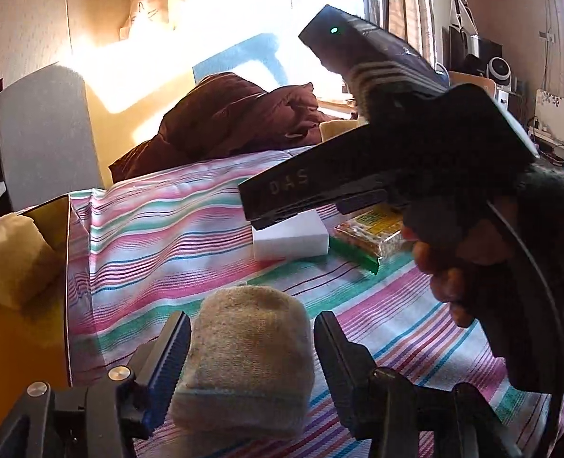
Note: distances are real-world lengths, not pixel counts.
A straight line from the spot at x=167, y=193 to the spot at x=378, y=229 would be 26 centimetres long.
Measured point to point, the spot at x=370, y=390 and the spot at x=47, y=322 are 22 centimetres apart.
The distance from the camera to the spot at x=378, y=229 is 24 centimetres.
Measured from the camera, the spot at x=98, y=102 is 75 centimetres away.
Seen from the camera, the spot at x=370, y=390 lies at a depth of 7 centimetres.
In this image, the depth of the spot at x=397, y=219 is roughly 26 centimetres.
